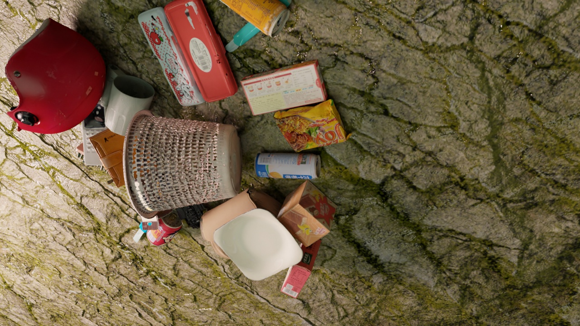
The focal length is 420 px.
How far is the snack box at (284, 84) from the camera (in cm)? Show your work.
Edge pixels: (246, 98), (323, 80)
Real span: about 15.3 cm
Apparent span = sqrt((323 - 246)^2 + (98 - 80)^2) = 79 px
Depth = focal length * real span / apparent span = 420 * 15.3 / 79 = 81.3 cm
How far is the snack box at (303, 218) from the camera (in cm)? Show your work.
Edge pixels: (290, 193), (326, 234)
Real span: about 12.0 cm
Apparent span = sqrt((326 - 290)^2 + (234 - 193)^2) = 55 px
Depth = focal length * real span / apparent span = 420 * 12.0 / 55 = 91.6 cm
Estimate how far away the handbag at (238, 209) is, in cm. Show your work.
Edge pixels: (214, 251), (274, 198)
Real span: about 18.7 cm
Apparent span = sqrt((274 - 214)^2 + (251 - 198)^2) = 80 px
Depth = focal length * real span / apparent span = 420 * 18.7 / 80 = 98.2 cm
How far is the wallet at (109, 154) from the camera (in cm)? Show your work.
Edge pixels: (98, 133), (124, 184)
Real span: about 13.3 cm
Apparent span = sqrt((124 - 98)^2 + (184 - 133)^2) = 57 px
Depth = focal length * real span / apparent span = 420 * 13.3 / 57 = 98.0 cm
